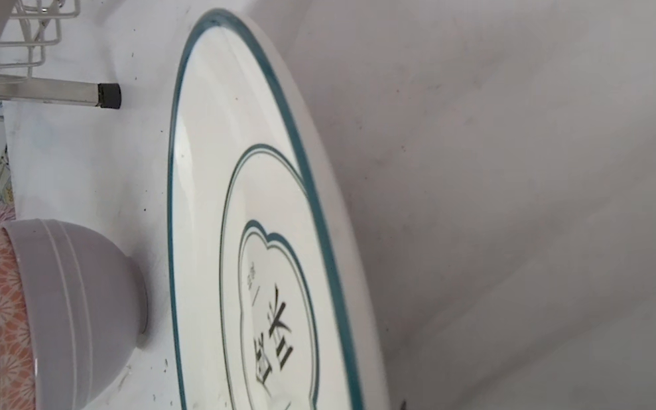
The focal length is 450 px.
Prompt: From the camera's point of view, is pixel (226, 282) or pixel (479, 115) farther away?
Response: pixel (226, 282)

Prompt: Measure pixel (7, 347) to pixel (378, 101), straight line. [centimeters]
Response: 22.0

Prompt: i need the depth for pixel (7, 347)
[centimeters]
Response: 23.9

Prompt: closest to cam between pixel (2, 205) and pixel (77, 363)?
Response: pixel (77, 363)

